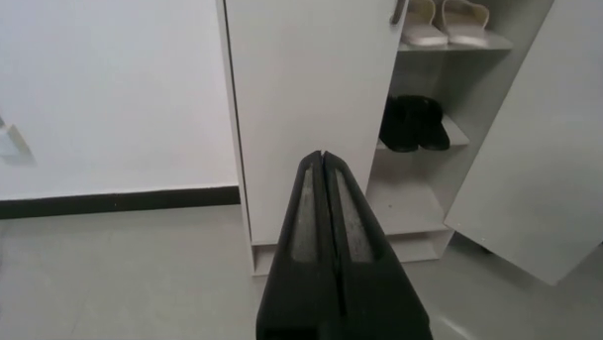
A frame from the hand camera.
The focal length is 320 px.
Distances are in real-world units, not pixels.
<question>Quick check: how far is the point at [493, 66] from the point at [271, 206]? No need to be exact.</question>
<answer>Estimated: 52 cm.</answer>
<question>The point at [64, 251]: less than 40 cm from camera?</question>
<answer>no</answer>
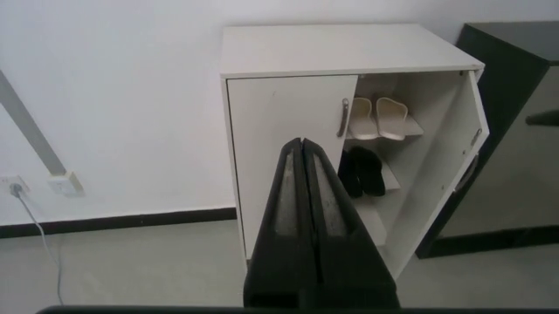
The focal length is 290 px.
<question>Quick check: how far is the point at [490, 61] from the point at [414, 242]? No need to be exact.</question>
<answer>Estimated: 55 cm.</answer>
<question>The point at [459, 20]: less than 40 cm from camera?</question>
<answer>no</answer>
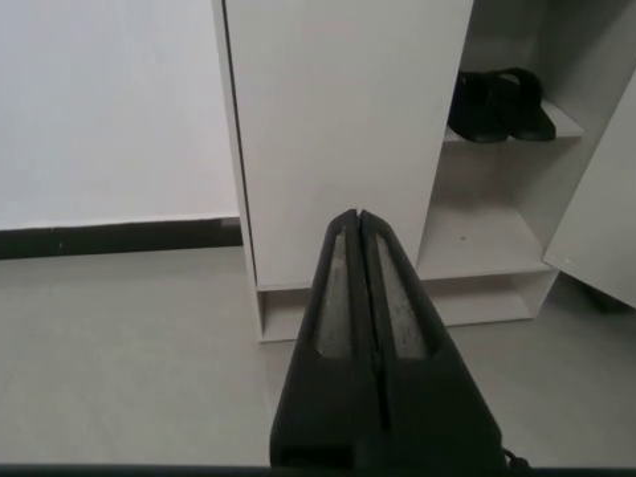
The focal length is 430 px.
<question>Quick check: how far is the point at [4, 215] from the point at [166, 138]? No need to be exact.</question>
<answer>Estimated: 38 cm.</answer>
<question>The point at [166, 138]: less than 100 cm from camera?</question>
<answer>yes</answer>
